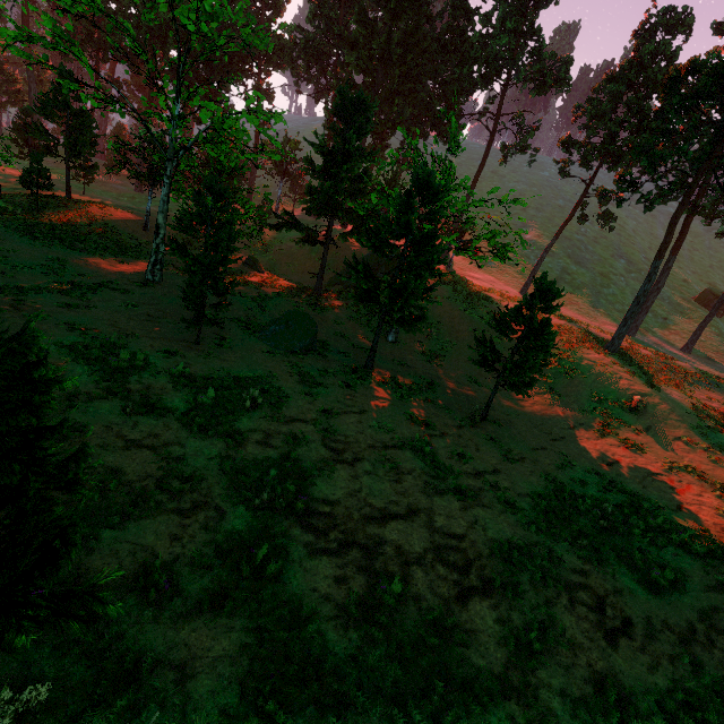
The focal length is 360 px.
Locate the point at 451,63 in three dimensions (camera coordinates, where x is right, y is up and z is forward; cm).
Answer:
(915, 3034, 3684)

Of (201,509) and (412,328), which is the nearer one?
(201,509)

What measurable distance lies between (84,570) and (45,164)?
58523 mm

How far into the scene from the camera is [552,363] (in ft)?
69.4

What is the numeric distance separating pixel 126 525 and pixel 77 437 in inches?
113

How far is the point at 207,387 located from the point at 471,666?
31.4ft

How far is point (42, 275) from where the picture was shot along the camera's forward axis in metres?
16.0

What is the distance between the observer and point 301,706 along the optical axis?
4.64 metres

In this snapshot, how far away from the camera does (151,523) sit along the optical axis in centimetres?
654

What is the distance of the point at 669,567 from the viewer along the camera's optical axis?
8.58 metres

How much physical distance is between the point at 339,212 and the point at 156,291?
38.7ft

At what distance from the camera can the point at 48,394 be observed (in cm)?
292

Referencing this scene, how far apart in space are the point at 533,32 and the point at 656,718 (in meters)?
43.7

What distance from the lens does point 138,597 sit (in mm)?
5336

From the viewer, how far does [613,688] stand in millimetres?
5945

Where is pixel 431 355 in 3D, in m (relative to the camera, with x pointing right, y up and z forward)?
(4.26, 0.38, 22.14)

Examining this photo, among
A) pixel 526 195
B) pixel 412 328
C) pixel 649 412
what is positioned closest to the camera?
pixel 412 328

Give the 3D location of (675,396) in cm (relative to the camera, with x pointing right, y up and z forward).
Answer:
(1715, -189, 1978)

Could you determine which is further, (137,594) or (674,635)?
(674,635)

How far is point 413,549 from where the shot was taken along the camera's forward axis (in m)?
7.63

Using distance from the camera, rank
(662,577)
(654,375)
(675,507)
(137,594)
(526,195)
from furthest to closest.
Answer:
(526,195), (654,375), (675,507), (662,577), (137,594)

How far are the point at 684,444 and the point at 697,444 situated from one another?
0.45 m

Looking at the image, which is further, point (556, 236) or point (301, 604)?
point (556, 236)
